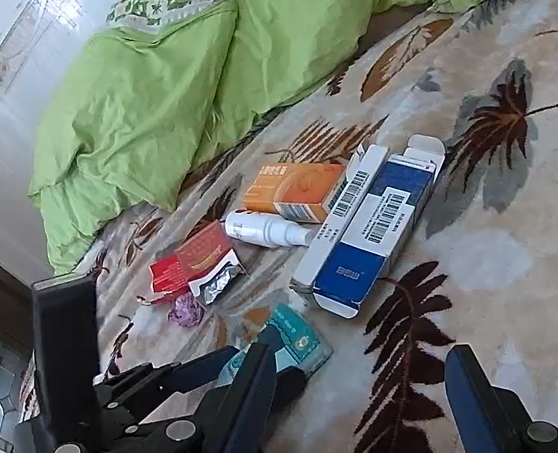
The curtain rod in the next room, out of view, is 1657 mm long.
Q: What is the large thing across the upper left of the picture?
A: It is a piece of light green fabric.
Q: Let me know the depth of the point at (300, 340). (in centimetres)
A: 24.3
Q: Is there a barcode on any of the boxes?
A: Yes, there are barcodes on the boxes.
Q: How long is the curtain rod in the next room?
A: The curtain rod is 1657 mm long.
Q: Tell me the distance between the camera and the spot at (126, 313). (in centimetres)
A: 48.9
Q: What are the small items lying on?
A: They are lying on a beige cloth with a dark leaf pattern.
